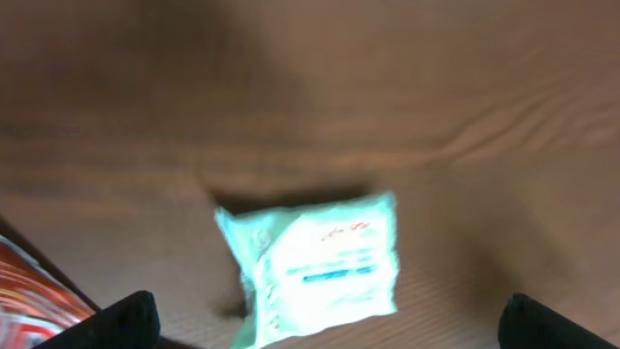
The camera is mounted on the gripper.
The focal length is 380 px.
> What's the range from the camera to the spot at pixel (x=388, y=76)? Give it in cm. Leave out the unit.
30.1
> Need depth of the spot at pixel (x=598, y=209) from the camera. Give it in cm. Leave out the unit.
44.2
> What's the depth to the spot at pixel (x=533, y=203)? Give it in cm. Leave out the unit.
37.8
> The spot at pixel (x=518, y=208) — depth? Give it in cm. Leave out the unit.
36.5
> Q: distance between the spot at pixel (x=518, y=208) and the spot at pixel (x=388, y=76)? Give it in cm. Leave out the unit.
19.1
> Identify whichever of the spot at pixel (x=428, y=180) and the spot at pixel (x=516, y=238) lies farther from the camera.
spot at pixel (x=516, y=238)
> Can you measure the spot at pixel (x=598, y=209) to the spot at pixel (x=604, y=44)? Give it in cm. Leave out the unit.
22.7
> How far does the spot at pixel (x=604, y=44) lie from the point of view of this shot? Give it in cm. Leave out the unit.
49.2
